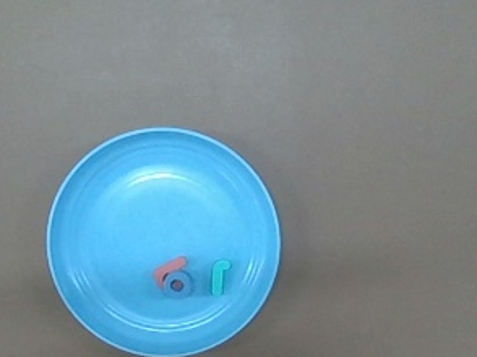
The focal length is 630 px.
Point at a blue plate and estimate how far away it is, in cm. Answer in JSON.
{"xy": [164, 242], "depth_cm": 54.8}
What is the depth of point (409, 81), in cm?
53.2
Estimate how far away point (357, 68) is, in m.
0.530
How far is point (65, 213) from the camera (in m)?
0.533
